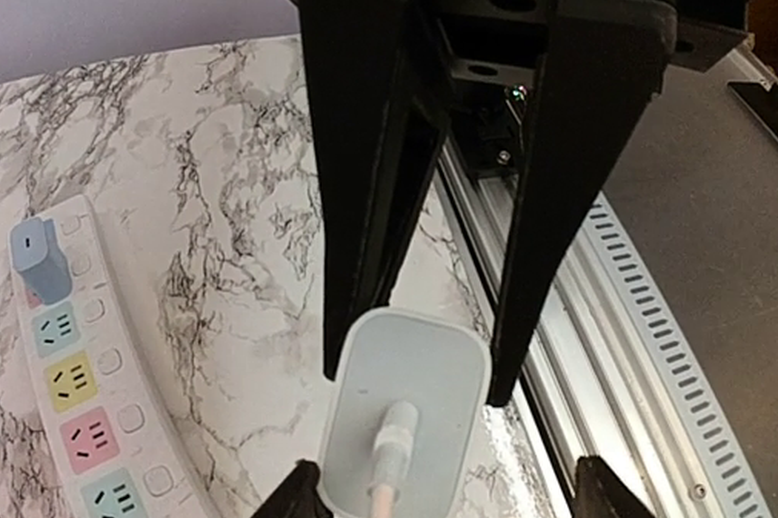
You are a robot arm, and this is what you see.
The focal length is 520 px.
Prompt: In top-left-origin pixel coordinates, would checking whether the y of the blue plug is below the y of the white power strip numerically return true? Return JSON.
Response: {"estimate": "yes"}

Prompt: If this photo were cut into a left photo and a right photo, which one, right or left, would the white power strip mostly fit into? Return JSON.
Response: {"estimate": "left"}

